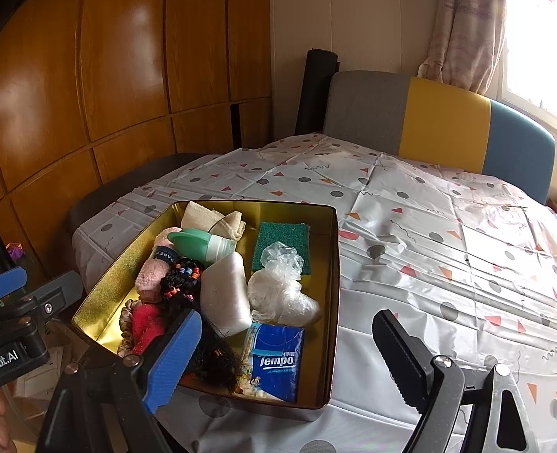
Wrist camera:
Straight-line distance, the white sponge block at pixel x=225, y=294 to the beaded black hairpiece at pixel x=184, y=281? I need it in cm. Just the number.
6.0

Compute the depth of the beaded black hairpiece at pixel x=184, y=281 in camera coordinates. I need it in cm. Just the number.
25.4

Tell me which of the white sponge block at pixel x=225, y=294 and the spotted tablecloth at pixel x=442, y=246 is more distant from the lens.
spotted tablecloth

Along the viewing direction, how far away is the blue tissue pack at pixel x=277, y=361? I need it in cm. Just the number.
17.1

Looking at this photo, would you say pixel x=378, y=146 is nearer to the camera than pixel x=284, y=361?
no

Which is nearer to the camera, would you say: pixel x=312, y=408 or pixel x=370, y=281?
pixel x=312, y=408

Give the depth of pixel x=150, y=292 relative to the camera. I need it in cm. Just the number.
24.5

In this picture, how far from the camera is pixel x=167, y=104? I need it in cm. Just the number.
86.2

